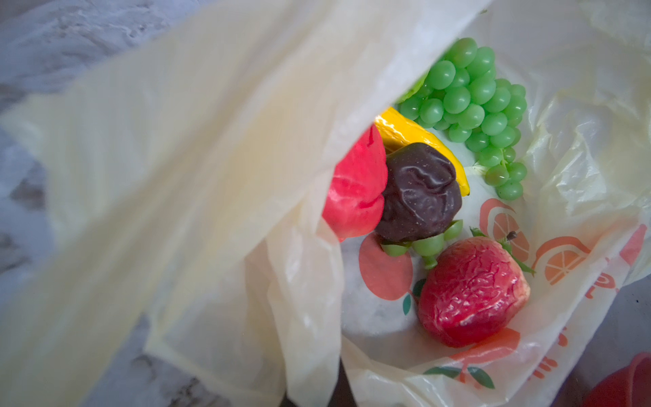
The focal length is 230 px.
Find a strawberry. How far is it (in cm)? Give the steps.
Location: (472, 292)
Edges: (433, 335), (507, 251)
Size in the image = sqrt((507 - 433)^2 + (335 - 251)^2) = 112 px
True size: about 6.6 cm
Distance = focal length * true size / size in the image = 230 * 6.6 / 112 = 13.6 cm
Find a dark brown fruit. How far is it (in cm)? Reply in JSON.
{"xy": [419, 190], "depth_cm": 11.7}
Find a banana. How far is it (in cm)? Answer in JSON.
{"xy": [405, 130], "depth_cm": 14.5}
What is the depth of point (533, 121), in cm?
19.8
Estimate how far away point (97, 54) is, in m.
0.130
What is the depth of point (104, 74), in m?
0.123
